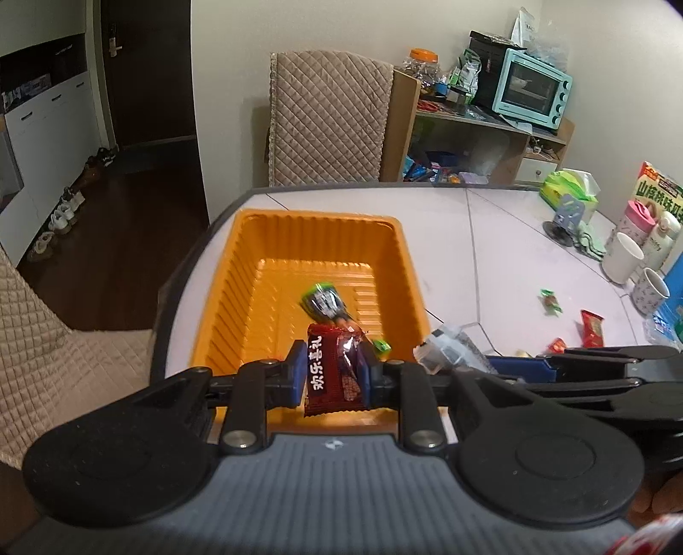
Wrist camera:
**Find the depth of point (247, 107).**
117.8 cm

**what is distance of point (441, 164) to the camera**
130.4 cm

**Which sits further from the lens, point (191, 326) or point (116, 48)?**
Point (116, 48)

